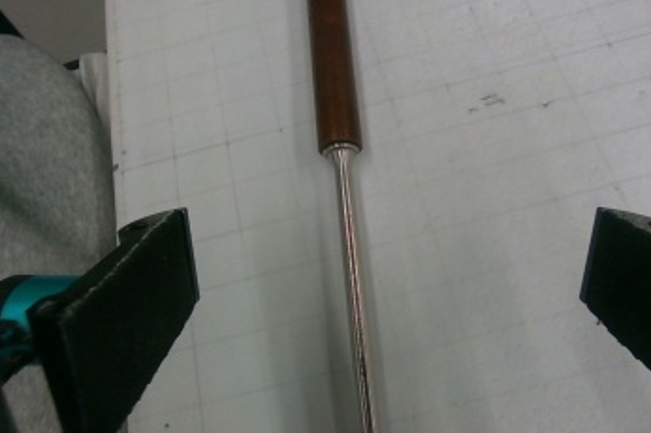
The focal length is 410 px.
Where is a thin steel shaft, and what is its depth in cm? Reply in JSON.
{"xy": [343, 153], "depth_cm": 15.7}
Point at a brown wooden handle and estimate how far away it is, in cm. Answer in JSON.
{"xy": [337, 123], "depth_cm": 15.5}
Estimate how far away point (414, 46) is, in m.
0.178
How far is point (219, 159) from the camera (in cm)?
17.2
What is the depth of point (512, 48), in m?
0.172
